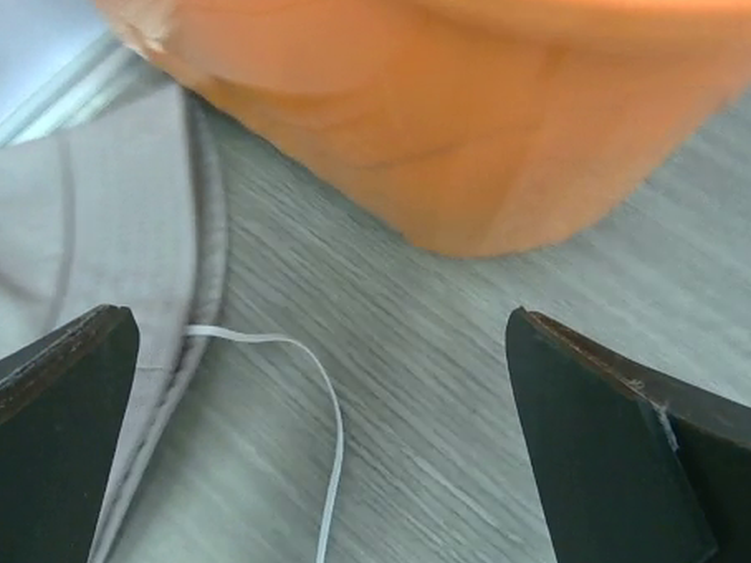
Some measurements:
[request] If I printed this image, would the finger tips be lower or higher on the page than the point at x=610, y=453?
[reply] higher
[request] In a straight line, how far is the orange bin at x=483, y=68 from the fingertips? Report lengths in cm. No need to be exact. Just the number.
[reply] 7
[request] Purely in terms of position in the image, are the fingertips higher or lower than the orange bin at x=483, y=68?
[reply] lower
